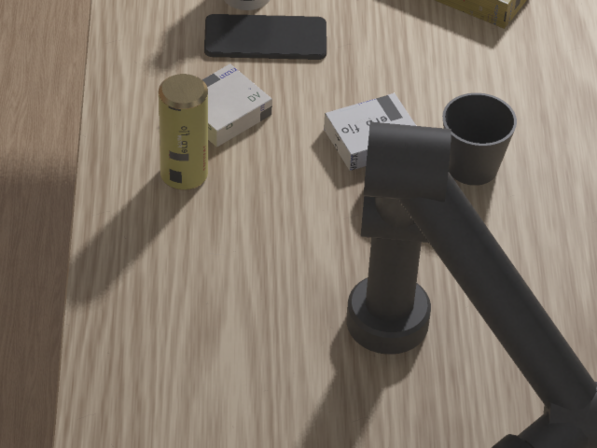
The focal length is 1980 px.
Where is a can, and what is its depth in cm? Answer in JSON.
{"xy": [183, 131], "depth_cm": 211.9}
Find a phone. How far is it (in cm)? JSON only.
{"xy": [265, 36], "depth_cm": 235.2}
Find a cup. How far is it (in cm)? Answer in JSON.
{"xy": [478, 135], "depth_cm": 223.5}
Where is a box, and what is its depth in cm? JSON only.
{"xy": [233, 105], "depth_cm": 224.7}
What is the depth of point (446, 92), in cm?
231.1
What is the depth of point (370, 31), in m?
2.377
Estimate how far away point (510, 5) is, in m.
2.369
